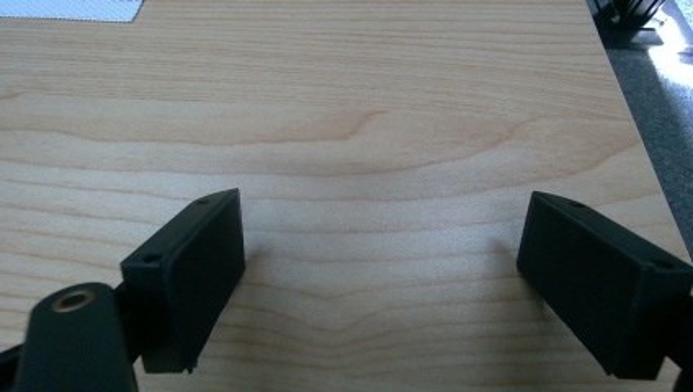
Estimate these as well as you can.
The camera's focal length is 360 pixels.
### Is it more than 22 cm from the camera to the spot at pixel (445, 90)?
no

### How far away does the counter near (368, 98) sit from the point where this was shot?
13.0 cm

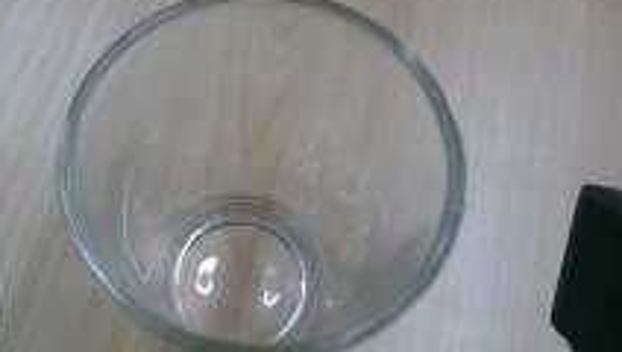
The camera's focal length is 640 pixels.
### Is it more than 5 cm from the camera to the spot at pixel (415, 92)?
yes

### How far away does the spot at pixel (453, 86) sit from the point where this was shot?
23.5 cm

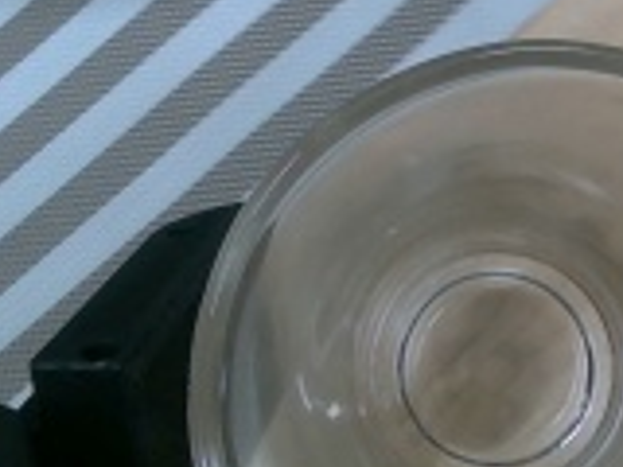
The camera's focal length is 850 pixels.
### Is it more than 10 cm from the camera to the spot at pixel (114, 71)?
yes

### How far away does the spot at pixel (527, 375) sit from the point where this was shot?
17.9 cm

